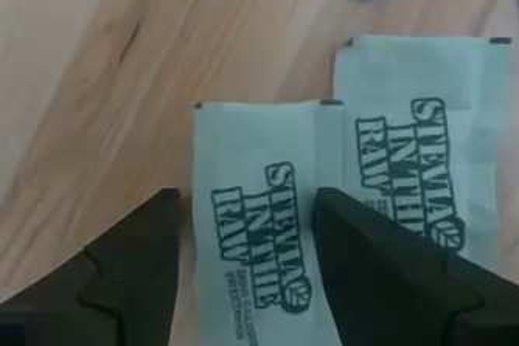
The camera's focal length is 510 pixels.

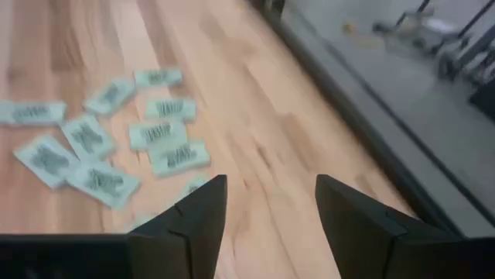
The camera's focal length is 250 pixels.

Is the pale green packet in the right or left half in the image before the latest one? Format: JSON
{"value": "right"}
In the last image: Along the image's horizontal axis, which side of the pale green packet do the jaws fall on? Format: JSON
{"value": "right"}
